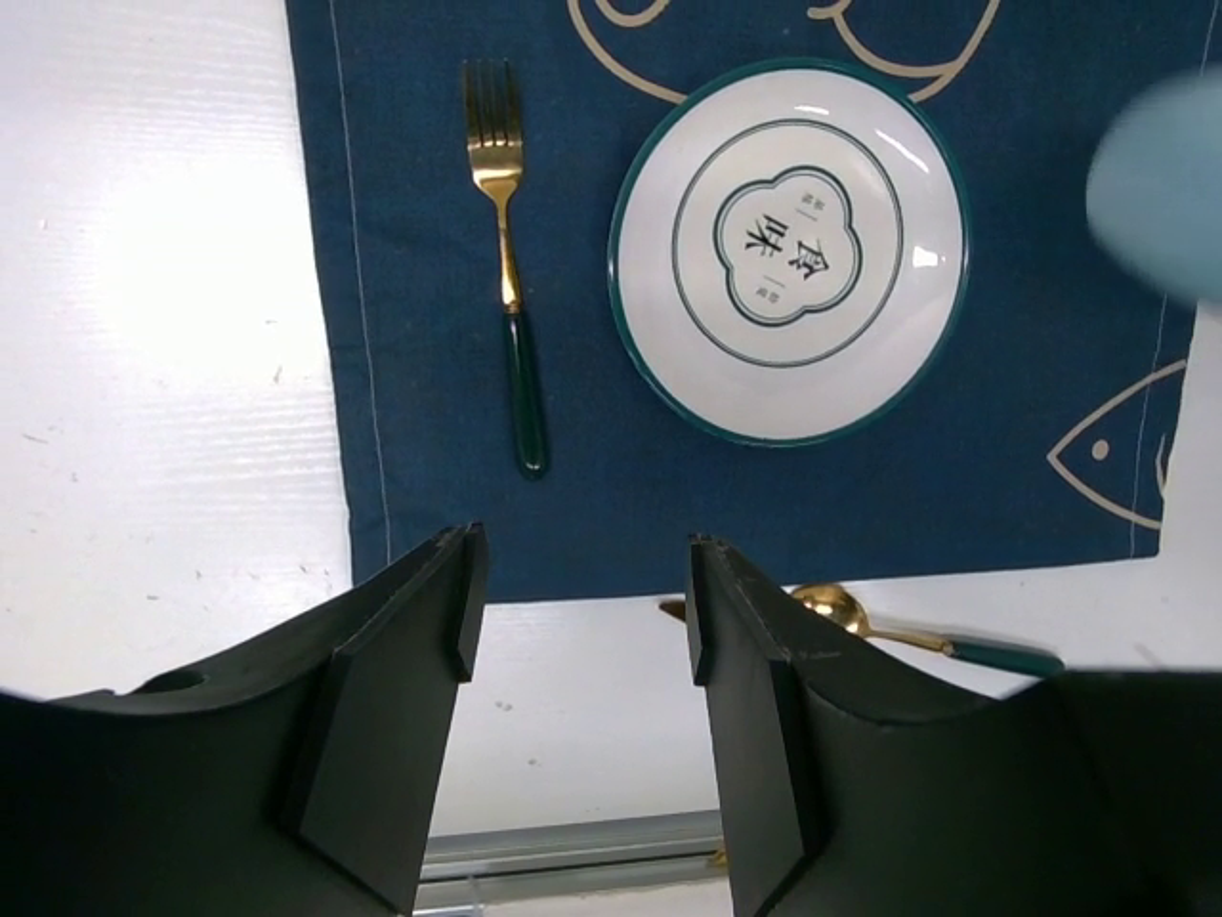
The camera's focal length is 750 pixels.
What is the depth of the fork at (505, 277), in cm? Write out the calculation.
Real size ≈ 19.0 cm
Opposite edges: (488, 62), (521, 473)
Apparent size = √((521 - 488)² + (473 - 62)²) = 412 px
Depth = focal length × real size / apparent size = 750 × 19.0 / 412 = 34.6 cm
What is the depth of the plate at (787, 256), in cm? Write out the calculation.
Real size ≈ 17.9 cm
Opposite edges: (788, 62), (788, 444)
Apparent size = 444 - 62 = 382 px
Depth = focal length × real size / apparent size = 750 × 17.9 / 382 = 35.1 cm
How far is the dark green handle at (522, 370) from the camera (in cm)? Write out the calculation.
Real size ≈ 8.2 cm
Opposite edges: (517, 312), (533, 477)
Apparent size = √((533 - 517)² + (477 - 312)²) = 166 px
Depth = focal length × real size / apparent size = 750 × 8.2 / 166 = 37.0 cm
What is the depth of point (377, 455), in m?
0.370
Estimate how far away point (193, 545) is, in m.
0.372
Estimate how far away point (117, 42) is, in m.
0.313
